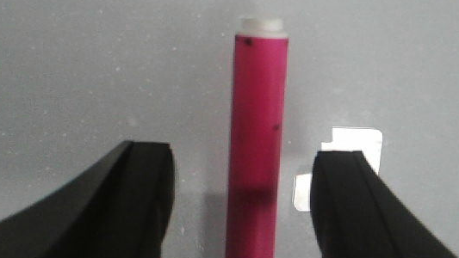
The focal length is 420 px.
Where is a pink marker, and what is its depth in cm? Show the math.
Location: (262, 40)
Endpoints: (230, 160), (279, 163)
Apparent size = √((279 - 230)² + (163 - 160)²) = 49 px
Physical size ≈ 1.4 cm
Depth = focal length × physical size / apparent size = 420 × 1.4 / 49 = 12.0 cm
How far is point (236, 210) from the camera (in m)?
0.125
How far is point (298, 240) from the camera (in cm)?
14.5
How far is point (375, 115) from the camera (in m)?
0.143
